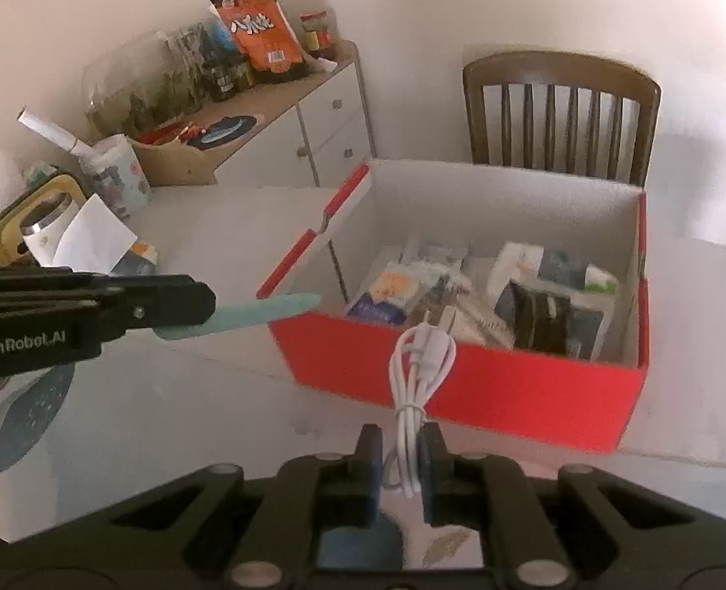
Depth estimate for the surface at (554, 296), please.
about 14.4 in

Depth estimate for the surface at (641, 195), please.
about 14.6 in

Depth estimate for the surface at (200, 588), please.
about 2.0 in

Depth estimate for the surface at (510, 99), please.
about 41.6 in

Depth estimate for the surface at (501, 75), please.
about 39.1 in

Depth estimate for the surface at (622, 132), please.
about 37.8 in

